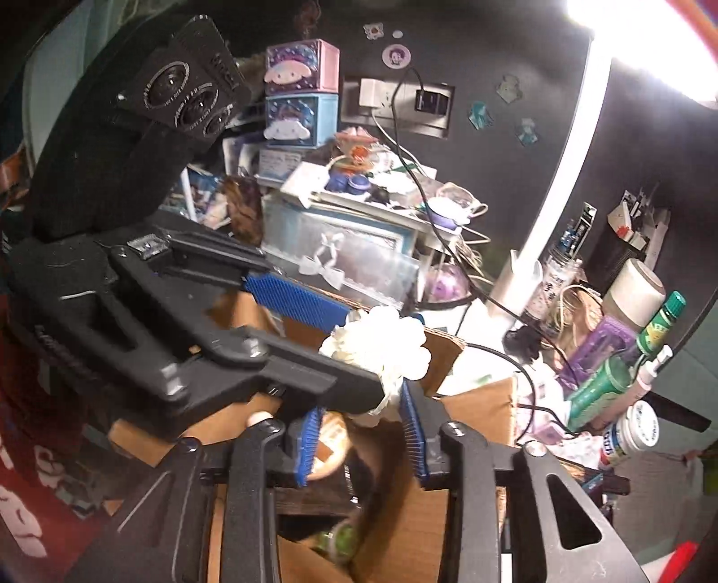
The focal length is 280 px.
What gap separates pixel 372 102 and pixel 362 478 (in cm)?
54.6

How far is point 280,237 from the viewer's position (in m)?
0.38

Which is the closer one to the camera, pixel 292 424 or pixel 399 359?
pixel 292 424

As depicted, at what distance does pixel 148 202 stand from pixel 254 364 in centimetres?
9.2

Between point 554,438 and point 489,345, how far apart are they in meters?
0.15

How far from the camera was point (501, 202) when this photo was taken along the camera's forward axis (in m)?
0.41

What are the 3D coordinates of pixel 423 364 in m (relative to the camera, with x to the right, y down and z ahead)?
(0.028, 0.025, 0.113)

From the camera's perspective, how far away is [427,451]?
2.80 inches

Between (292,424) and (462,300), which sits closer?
(292,424)

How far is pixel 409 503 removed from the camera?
137 millimetres

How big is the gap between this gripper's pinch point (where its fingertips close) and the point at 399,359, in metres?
0.03

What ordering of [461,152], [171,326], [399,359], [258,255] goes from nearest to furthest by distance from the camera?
[171,326] < [399,359] < [258,255] < [461,152]

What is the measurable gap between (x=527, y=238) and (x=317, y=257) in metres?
0.28

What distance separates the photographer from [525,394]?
0.978 feet

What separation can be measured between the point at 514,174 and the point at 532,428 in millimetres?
385

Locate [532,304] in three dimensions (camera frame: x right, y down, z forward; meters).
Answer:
(0.295, -0.002, 0.401)

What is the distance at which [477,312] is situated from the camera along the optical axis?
30.6 centimetres

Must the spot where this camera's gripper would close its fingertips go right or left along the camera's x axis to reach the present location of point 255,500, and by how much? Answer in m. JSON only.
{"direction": "left", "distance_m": 0.025}

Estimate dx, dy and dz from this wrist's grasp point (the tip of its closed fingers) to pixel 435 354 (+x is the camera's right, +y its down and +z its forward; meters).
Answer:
(0.048, -0.005, 0.040)

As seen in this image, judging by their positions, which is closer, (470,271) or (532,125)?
(532,125)

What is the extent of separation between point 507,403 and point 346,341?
10.5 centimetres

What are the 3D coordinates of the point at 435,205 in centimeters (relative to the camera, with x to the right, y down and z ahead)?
(9.4, -12.1, 31.2)

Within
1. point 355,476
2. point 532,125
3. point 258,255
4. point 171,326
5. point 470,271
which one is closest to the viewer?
point 171,326

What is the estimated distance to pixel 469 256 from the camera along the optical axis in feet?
1.53

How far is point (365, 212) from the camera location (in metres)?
0.35

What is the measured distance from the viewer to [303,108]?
0.32 meters

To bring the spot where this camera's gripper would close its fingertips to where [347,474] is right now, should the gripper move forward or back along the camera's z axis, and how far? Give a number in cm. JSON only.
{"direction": "forward", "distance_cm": 5.8}
